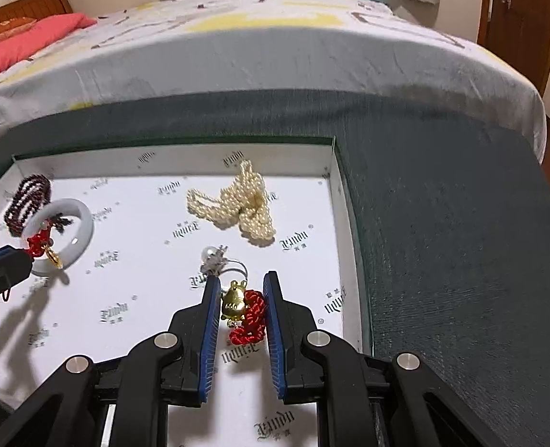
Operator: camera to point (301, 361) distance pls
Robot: approximately 76 mm
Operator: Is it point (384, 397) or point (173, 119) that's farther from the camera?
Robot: point (173, 119)
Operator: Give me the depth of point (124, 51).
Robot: approximately 370 mm
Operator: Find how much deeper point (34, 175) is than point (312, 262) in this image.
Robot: approximately 49 mm
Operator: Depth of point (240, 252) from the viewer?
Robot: approximately 179 mm
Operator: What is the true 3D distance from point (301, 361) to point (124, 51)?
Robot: approximately 498 mm
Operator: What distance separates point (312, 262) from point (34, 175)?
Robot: approximately 279 mm
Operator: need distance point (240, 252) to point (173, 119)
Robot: approximately 226 mm
